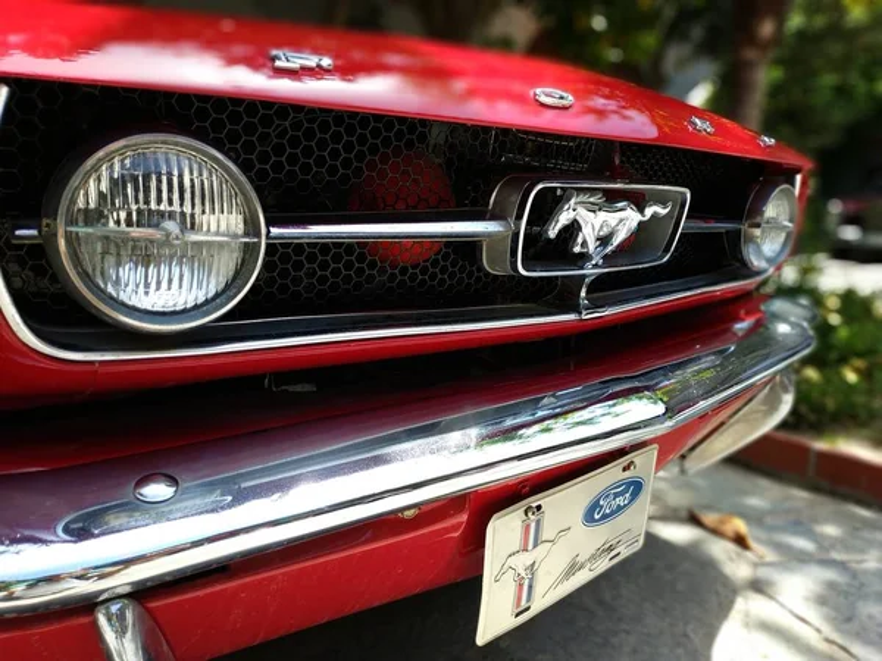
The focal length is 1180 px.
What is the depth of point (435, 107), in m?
0.92
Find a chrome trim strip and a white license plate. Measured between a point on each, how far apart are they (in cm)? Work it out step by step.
Chrome trim strip: pixel (391, 228), depth ≈ 94.6 cm
White license plate: pixel (562, 541), depth ≈ 104.3 cm
Difference across the image ≈ 30.5 cm
Depth difference = 104.3 - 94.6 = 9.7 cm
Distance = sqrt(difference across the image^2 + depth difference^2) = sqrt(30.5^2 + 9.7^2) = 32.0 cm
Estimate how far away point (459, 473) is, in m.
0.93
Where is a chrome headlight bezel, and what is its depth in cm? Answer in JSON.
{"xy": [96, 293], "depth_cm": 84.0}
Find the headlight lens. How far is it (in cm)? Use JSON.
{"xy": [159, 234], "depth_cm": 84.6}
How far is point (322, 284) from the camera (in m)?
1.00
